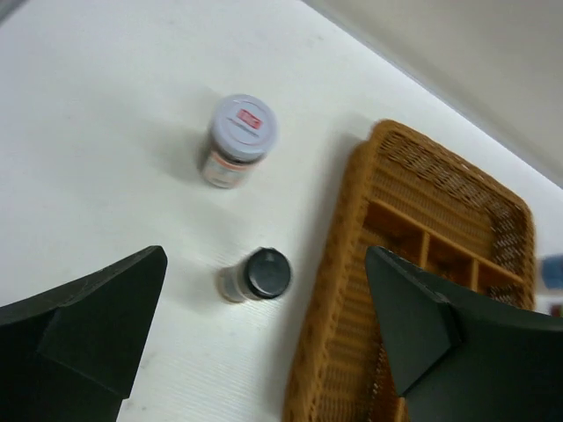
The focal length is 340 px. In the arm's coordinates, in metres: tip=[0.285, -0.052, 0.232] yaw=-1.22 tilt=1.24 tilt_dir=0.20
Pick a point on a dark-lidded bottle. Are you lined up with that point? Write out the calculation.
Dark-lidded bottle: pixel (254, 273)
Where the gripper would land if it went straight down: (179, 298)
Gap right in the image ≈ 0.041 m
Gap up in the image ≈ 0.012 m
Image right, in the arm's axes = (cos(yaw), sin(yaw)) = (cos(-1.22), sin(-1.22)) = (0.344, -0.939)
Image up, in the arm's axes = (-sin(yaw), cos(yaw)) = (0.939, 0.344)
Move = gap right · image right + gap up · image up = 0.041 · (0.344, -0.939) + 0.012 · (0.939, 0.344) = (0.025, -0.034) m
Goal = tip + move = (0.285, -0.052) + (0.025, -0.034) = (0.310, -0.086) m
Length of the move = √(0.025² + (-0.034)²) = 0.042 m
Lined up (within 0.02 m)? 0.042 ≥ 0.02, so no
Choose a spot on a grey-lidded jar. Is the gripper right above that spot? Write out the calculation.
Grey-lidded jar: pixel (238, 141)
Where the gripper would land if it went straight down: (179, 298)
Gap right in the image ≈ 0.025 m
Gap up in the image ≈ 0.130 m
Image right, in the arm's axes = (cos(yaw), sin(yaw)) = (cos(-1.22), sin(-1.22)) = (0.344, -0.939)
Image up, in the arm's axes = (-sin(yaw), cos(yaw)) = (0.939, 0.344)
Move = gap right · image right + gap up · image up = 0.025 · (0.344, -0.939) + 0.130 · (0.939, 0.344) = (0.131, 0.021) m
Goal = tip + move = (0.285, -0.052) + (0.131, 0.021) = (0.416, -0.031) m
Length of the move = √(0.131² + 0.021²) = 0.133 m
Lined up (within 0.02 m)? 0.133 ≥ 0.02, so no
